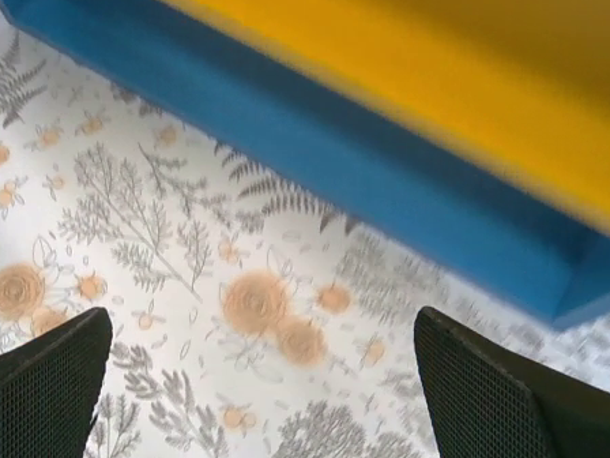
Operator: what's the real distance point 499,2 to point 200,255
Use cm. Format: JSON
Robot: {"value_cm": 24.4}
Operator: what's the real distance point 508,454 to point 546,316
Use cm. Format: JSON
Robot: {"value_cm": 30.9}
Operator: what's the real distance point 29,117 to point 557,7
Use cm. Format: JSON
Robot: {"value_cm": 37.8}
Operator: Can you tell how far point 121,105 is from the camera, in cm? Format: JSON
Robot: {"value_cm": 43.0}
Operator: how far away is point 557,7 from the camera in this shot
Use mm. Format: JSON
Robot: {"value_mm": 284}
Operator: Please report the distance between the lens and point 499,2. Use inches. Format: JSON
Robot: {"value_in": 11.5}
